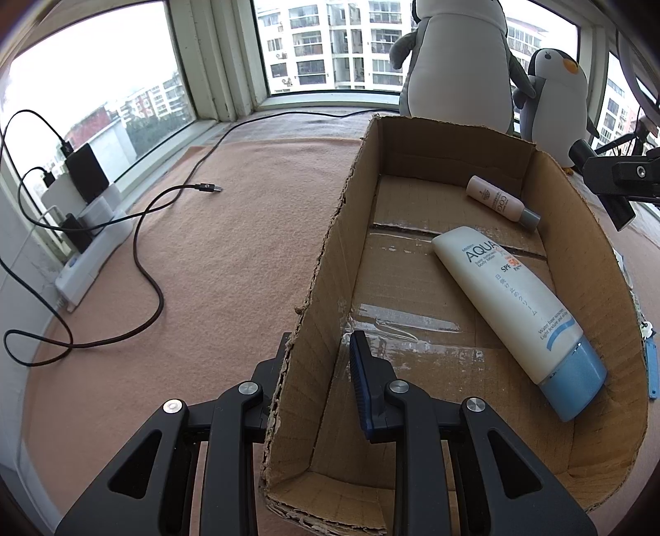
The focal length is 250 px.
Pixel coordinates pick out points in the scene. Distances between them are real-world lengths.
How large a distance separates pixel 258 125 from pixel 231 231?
0.949 ft

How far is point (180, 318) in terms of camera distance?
0.506ft

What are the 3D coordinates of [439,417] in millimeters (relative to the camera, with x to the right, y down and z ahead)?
(37, 46, 67)

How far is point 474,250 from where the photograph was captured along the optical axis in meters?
0.135

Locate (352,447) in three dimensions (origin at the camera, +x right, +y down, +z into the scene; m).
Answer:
(0.012, 0.080, 0.098)

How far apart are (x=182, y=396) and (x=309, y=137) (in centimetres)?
31.8

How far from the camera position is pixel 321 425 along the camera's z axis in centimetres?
10.5

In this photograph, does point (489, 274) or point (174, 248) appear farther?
point (174, 248)

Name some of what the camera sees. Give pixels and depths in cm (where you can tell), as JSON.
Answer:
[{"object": "small pink bottle", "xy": [499, 202], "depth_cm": 16.8}, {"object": "blue cap", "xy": [573, 378]}, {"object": "cardboard box", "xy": [326, 264], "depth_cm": 9.7}]

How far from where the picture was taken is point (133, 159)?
29.5 cm

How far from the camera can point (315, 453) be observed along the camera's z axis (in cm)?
9.7

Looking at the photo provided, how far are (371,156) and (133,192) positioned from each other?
331 millimetres

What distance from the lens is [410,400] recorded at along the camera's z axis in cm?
7.0

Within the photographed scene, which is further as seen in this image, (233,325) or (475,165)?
(475,165)

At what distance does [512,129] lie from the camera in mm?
255

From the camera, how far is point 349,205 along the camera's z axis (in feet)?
0.404

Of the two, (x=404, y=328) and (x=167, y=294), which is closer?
(x=404, y=328)

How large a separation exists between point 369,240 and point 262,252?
0.078 meters
